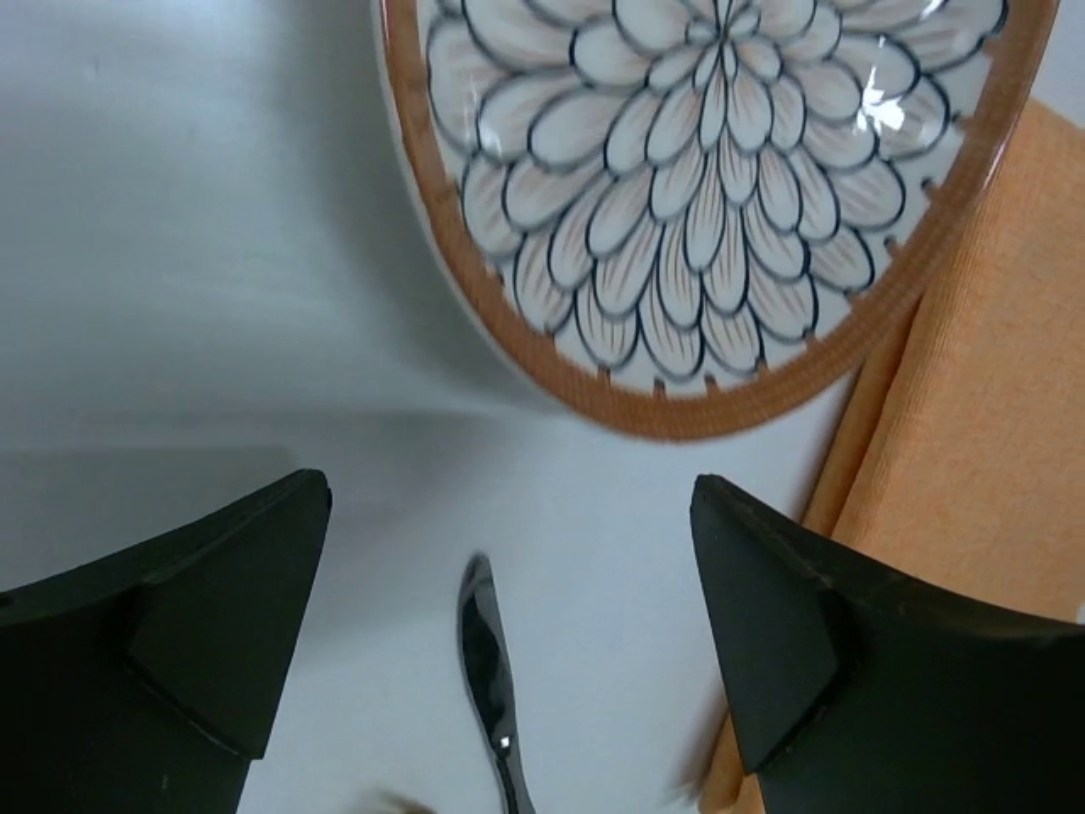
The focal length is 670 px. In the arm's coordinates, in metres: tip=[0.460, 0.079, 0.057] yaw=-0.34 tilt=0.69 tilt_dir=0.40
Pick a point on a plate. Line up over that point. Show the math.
Plate: at (712, 189)
Spot straight below the gripper: (432, 420)
Gap right in the picture ≈ 0.085 m
Gap up in the picture ≈ 0.056 m
Picture right, in the arm's axes = (cos(yaw), sin(yaw)) = (cos(-0.34), sin(-0.34)) = (0.943, -0.333)
Picture up, in the arm's axes = (-sin(yaw), cos(yaw)) = (0.333, 0.943)
Move = gap right × picture right + gap up × picture up = 0.085 × (0.943, -0.333) + 0.056 × (0.333, 0.943) = (0.099, 0.025) m
Target = tip + move = (0.460, 0.079) + (0.099, 0.025) = (0.559, 0.104) m
Length of the move = √(0.099² + 0.025²) = 0.102 m
Already lined up (within 0.02 m)? 0.102 ≥ 0.02, so no
